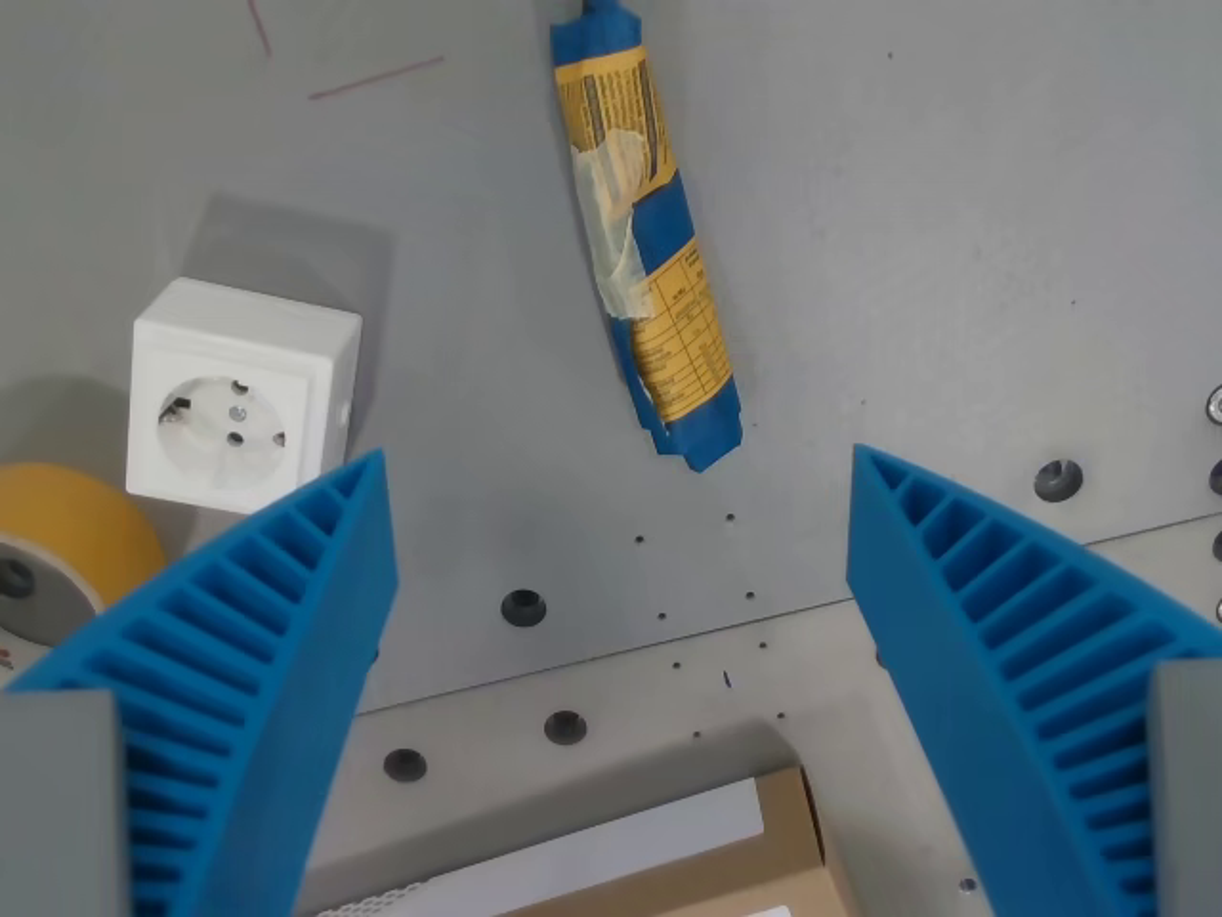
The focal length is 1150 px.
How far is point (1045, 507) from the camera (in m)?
0.45
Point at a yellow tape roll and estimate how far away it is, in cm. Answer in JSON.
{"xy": [58, 554], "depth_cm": 39.2}
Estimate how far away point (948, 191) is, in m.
0.39
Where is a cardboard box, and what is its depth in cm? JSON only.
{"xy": [650, 860], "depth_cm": 47.4}
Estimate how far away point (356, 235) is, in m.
0.40
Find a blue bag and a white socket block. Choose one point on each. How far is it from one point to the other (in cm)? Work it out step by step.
Blue bag: pixel (650, 249), depth ≈ 37.0 cm
White socket block: pixel (239, 392), depth ≈ 38.2 cm
Gap in the image plane ≈ 14.2 cm
Depth gap = 38.2 - 37.0 = 1.2 cm
Distance = √(gap in the image plane² + depth gap²) = √(14.2² + 1.2²) = 14.3 cm
